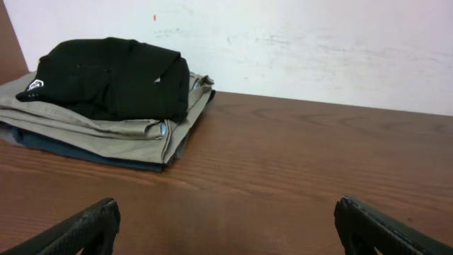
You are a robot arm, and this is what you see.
How far do the fingertips need to slide left or right to match up with the dark fabric at (30,139)?
Answer:
295 mm left
State whether the black cloth at (115,78) appears left or right of the gripper.
Answer:
left
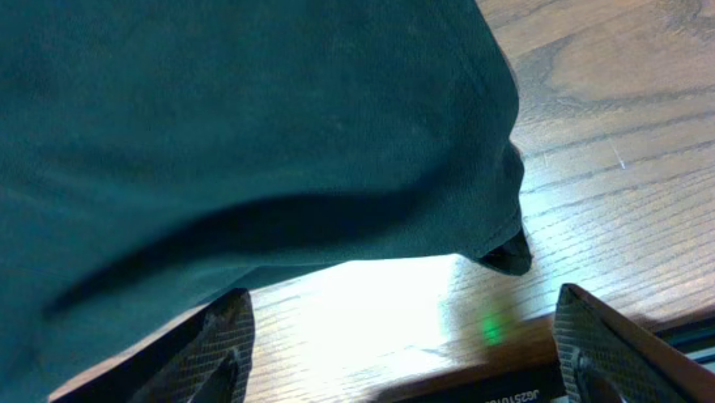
How far do the fingertips need to slide left or right to match up with the dark fabric at (252,102)?
Answer:
69 mm left
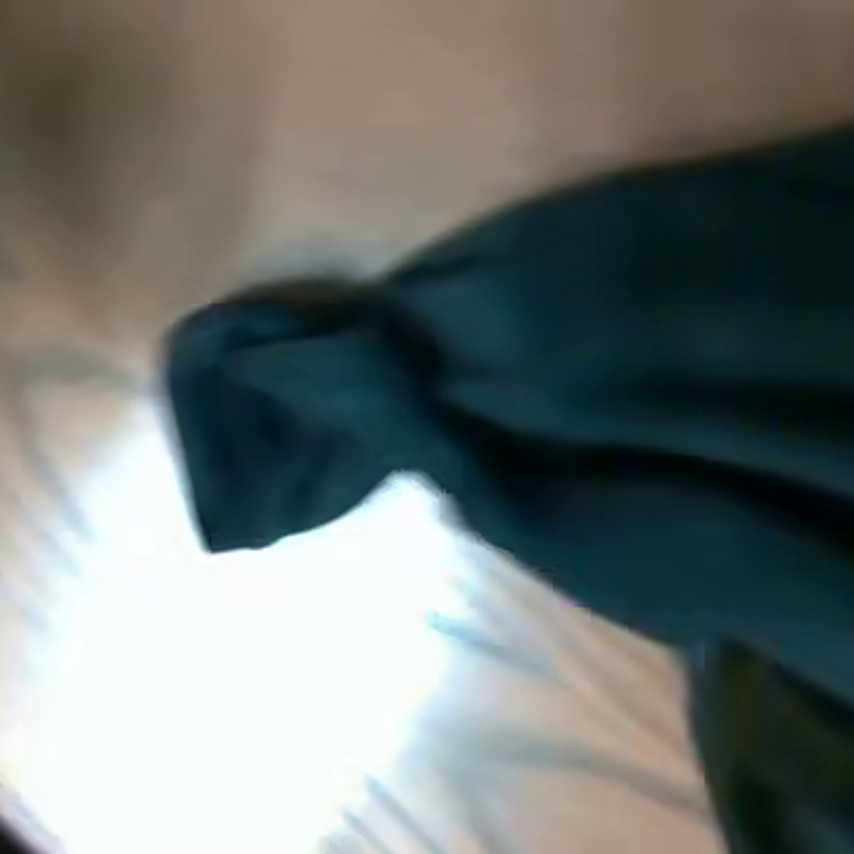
How far do the fingertips need to slide left or right to match up with the dark fabric at (722,375)?
Answer:
110 mm right
